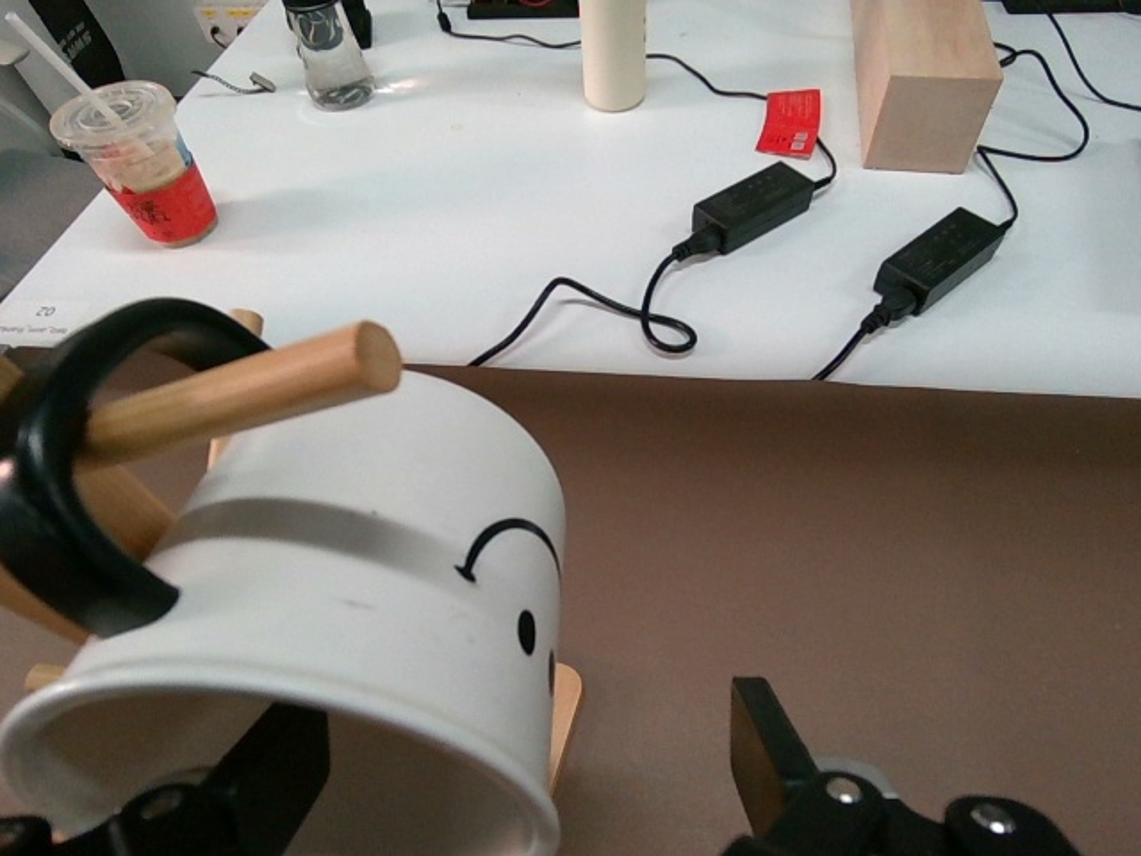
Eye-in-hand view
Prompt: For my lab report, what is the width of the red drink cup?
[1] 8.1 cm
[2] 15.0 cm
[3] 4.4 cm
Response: [1] 8.1 cm

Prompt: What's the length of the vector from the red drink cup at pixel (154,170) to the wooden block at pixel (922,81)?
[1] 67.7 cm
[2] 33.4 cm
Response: [1] 67.7 cm

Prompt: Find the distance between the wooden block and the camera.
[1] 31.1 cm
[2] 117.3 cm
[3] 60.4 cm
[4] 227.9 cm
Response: [3] 60.4 cm

